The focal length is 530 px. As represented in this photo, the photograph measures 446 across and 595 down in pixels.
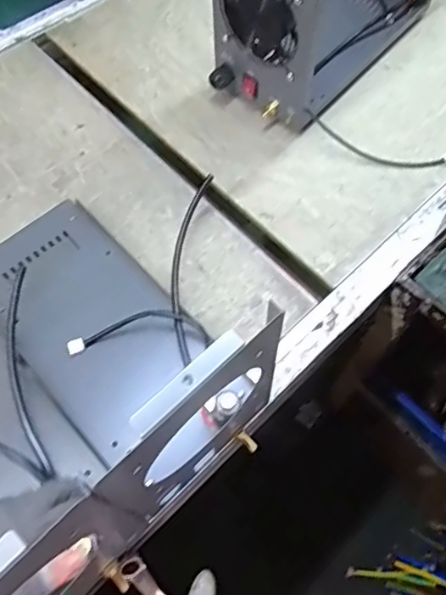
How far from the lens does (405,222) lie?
0.654 meters

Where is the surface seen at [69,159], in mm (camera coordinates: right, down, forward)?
(-205, -184, 704)

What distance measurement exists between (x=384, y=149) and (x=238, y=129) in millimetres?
205

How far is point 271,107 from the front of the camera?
0.698 metres

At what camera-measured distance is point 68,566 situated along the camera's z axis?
1.382 feet

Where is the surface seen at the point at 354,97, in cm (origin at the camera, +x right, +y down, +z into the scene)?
(19.2, -29.2, 73.9)

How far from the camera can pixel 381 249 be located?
2.086ft

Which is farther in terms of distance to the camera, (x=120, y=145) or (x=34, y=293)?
(x=120, y=145)

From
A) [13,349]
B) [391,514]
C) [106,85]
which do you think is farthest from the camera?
[391,514]

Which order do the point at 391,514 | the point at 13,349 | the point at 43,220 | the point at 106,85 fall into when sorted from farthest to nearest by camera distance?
1. the point at 391,514
2. the point at 106,85
3. the point at 43,220
4. the point at 13,349

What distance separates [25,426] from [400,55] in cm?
72.0

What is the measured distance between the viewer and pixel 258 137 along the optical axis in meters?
0.716

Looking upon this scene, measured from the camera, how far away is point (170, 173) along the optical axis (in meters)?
0.680

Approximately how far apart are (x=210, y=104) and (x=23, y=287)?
0.361 m

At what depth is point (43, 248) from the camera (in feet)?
2.102

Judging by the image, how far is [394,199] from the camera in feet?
2.202

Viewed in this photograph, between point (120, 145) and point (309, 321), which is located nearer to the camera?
point (309, 321)

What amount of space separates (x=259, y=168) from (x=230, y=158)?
0.043m

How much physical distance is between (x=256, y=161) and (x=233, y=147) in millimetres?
41

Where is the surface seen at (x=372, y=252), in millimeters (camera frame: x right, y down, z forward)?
(183, -55, 636)

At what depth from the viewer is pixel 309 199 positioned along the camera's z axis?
667mm

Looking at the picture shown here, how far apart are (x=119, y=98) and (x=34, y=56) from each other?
0.172 meters
